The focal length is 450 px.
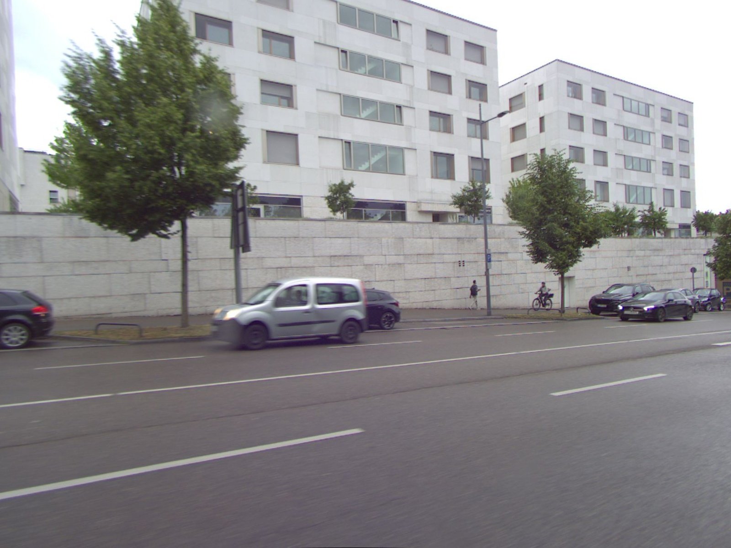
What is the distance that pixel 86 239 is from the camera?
699 inches

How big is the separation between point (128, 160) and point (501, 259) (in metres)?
24.5

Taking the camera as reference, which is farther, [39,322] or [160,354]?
[39,322]

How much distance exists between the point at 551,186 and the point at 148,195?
61.6 ft

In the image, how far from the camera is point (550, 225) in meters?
22.5

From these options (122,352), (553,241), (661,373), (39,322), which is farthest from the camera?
(553,241)

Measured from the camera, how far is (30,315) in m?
10.9

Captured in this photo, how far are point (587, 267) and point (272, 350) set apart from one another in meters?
32.2

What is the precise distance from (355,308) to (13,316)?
333 inches

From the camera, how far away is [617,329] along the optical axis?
625 inches

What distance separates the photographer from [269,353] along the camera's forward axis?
392 inches

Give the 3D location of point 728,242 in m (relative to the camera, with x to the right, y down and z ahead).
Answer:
(27.07, -2.27, 34.37)

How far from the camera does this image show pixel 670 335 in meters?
14.0

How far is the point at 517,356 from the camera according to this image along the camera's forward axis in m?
9.46

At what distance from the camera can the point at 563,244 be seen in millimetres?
21900

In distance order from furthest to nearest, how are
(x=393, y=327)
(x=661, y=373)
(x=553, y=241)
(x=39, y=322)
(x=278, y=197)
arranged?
(x=278, y=197), (x=553, y=241), (x=393, y=327), (x=39, y=322), (x=661, y=373)

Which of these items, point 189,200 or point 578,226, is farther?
point 578,226

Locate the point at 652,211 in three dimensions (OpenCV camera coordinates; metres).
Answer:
(26.57, -5.56, 42.43)

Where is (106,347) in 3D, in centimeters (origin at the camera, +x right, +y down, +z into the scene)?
(-633, 173, 1083)

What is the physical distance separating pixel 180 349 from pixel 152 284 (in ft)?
32.5

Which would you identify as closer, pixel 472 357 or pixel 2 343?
pixel 472 357

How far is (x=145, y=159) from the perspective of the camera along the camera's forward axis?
11699 millimetres

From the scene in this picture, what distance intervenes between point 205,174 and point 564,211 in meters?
17.9
